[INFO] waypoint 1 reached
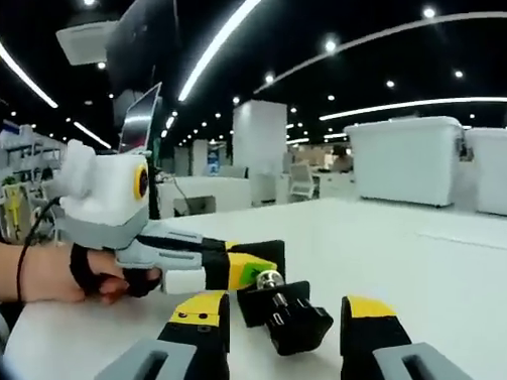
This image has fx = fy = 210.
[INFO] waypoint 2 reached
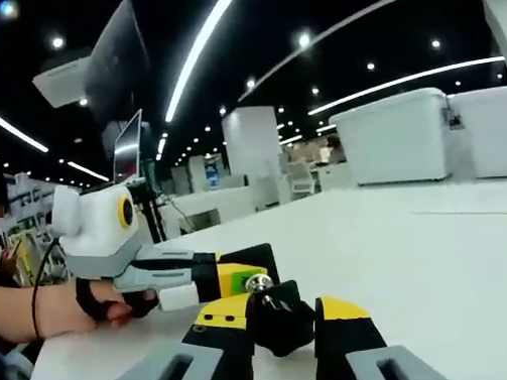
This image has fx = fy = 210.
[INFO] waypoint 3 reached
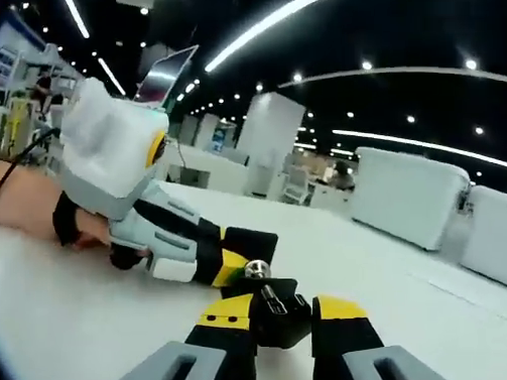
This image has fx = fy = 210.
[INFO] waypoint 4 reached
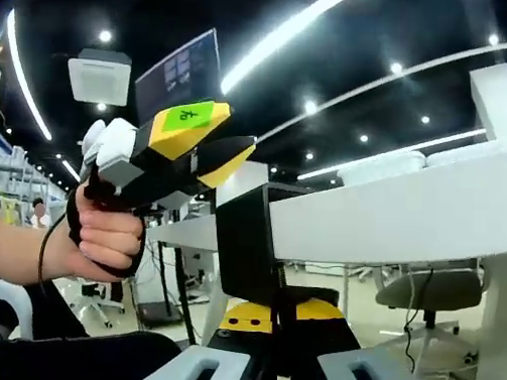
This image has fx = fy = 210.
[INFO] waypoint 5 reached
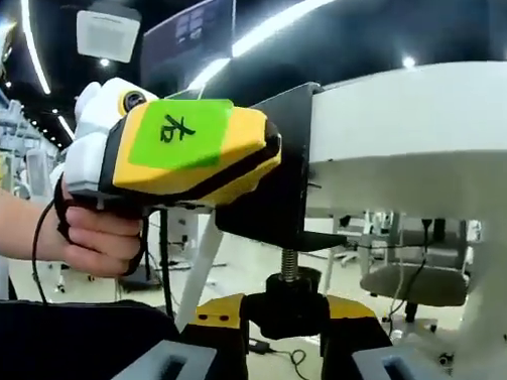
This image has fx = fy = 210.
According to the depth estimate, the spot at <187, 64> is 0.80m from the camera.
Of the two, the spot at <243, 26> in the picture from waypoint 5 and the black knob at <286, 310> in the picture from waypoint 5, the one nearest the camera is the black knob at <286, 310> in the picture from waypoint 5.
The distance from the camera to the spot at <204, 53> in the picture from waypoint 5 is 0.75m.
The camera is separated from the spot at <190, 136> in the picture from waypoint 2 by 5.20m.
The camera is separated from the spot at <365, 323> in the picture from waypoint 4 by 1.19m.
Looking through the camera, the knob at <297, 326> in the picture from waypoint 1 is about 0.09m away.
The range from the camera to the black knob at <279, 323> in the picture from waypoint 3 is 0.09m.
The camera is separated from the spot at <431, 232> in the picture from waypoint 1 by 0.29m.
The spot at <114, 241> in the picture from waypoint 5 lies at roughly 0.12m from the camera.
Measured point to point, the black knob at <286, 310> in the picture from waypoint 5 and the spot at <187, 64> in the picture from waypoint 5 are 0.99m apart.
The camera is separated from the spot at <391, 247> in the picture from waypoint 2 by 0.21m.
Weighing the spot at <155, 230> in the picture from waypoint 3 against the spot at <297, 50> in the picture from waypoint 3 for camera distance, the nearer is the spot at <155, 230> in the picture from waypoint 3.
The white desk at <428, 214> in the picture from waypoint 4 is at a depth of 0.04m.
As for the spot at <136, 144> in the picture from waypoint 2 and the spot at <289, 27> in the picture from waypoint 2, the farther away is the spot at <289, 27> in the picture from waypoint 2.
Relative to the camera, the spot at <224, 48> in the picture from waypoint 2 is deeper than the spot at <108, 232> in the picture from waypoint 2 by 2.70m.
